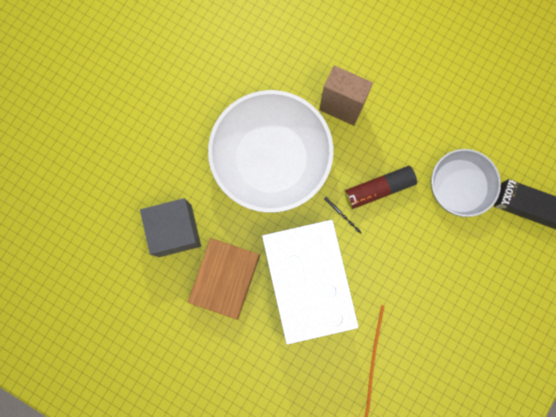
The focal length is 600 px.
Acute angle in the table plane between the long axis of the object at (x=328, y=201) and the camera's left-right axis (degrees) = 45 degrees
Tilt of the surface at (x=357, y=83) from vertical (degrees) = 90 degrees
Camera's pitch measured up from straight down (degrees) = 9 degrees
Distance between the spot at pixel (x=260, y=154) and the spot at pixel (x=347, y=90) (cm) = 11.3 centimetres
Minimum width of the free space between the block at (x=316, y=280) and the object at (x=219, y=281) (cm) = 0.7 centimetres
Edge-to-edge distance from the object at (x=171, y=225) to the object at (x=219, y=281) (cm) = 0.8 centimetres
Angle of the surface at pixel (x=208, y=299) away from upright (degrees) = 90 degrees
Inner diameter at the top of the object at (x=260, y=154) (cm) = 11.3 centimetres
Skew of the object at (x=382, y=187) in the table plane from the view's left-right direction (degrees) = 21 degrees
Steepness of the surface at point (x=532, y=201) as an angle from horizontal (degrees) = 0 degrees
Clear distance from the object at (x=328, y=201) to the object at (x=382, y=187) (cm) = 0.9 centimetres
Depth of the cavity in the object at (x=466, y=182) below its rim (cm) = 1.8 centimetres
